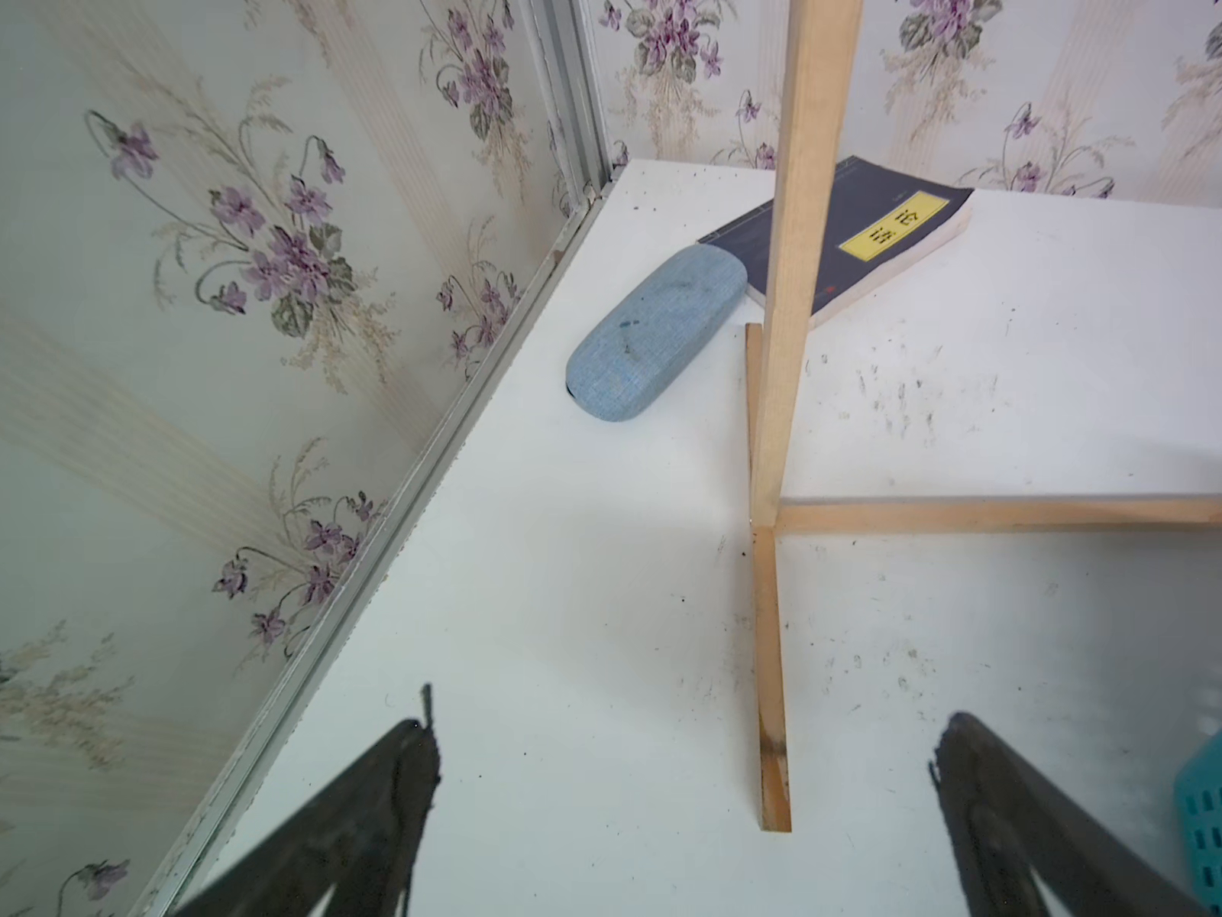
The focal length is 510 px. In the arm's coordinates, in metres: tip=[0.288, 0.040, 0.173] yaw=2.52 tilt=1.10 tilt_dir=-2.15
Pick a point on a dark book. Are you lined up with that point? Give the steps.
Dark book: at (896, 215)
Where the gripper would land if lowered vertically: (721, 806)
Error right in the image: about 0.160 m
Error up in the image: about 0.376 m
Image right, in the arm's axes = (cos(yaw), sin(yaw)) = (cos(2.52), sin(2.52)) = (-0.813, 0.582)
Image up, in the arm's axes = (-sin(yaw), cos(yaw)) = (-0.582, -0.813)
Move = error right * image right + error up * image up = 0.160 * (-0.813, 0.582) + 0.376 * (-0.582, -0.813) = (-0.349, -0.213) m
New position = tip + move = (0.288, 0.040) + (-0.349, -0.213) = (-0.061, -0.173) m
Distance to move = sqrt((-0.349)^2 + (-0.213)^2) = 0.409 m
Lined up (within 0.02 m)? 0.409 >= 0.02, so no
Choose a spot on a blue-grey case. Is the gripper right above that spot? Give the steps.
Blue-grey case: at (657, 329)
Where the gripper would land if lowered vertically: (721, 806)
Error right in the image: about -0.030 m
Error up in the image: about 0.255 m
Image right, in the arm's axes = (cos(yaw), sin(yaw)) = (cos(2.52), sin(2.52)) = (-0.813, 0.582)
Image up, in the arm's axes = (-sin(yaw), cos(yaw)) = (-0.582, -0.813)
Move = error right * image right + error up * image up = -0.030 * (-0.813, 0.582) + 0.255 * (-0.582, -0.813) = (-0.124, -0.225) m
New position = tip + move = (0.288, 0.040) + (-0.124, -0.225) = (0.164, -0.185) m
Distance to move = sqrt((-0.124)^2 + (-0.225)^2) = 0.257 m
Lined up (within 0.02 m)? 0.257 >= 0.02, so no
